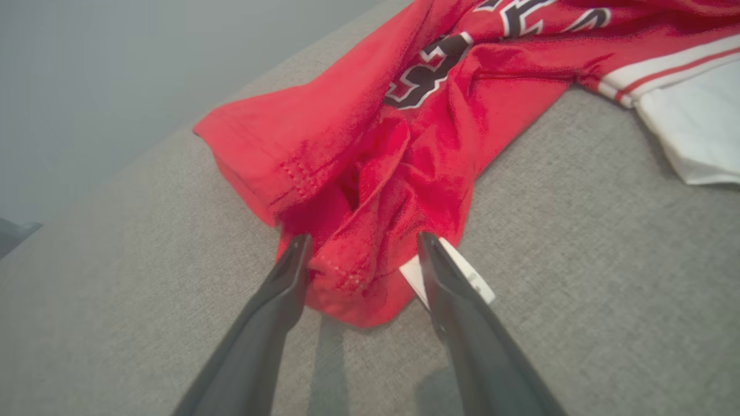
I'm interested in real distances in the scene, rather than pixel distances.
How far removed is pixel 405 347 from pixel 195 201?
155 mm

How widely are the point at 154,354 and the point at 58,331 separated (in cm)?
8.2

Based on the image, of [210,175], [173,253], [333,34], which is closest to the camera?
[173,253]

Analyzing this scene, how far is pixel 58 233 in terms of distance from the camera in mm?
209

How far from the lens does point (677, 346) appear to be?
9.2 centimetres

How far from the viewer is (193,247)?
0.16 metres

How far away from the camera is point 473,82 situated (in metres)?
0.15

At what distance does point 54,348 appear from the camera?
0.489 ft

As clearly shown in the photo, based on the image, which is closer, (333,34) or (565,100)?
(565,100)

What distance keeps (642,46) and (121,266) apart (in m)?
0.32

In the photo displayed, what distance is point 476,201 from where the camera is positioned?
0.428ft

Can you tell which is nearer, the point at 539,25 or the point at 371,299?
the point at 371,299

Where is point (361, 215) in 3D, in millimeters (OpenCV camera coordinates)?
(-3, -2, 103)

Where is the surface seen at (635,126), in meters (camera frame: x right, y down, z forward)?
(0.129, -0.047, 0.132)

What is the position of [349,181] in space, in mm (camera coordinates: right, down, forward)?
(-8, -17, 120)

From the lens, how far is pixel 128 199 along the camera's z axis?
0.20m

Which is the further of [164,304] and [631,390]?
[164,304]

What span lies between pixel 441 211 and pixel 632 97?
0.11 meters

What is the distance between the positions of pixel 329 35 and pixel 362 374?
0.938 ft

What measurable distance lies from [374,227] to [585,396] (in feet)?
0.30

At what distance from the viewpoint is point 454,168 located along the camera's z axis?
0.388 feet

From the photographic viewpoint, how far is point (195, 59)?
17.63 inches

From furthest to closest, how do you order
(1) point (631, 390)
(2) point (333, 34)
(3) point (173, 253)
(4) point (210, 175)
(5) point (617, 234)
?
(2) point (333, 34), (4) point (210, 175), (3) point (173, 253), (5) point (617, 234), (1) point (631, 390)
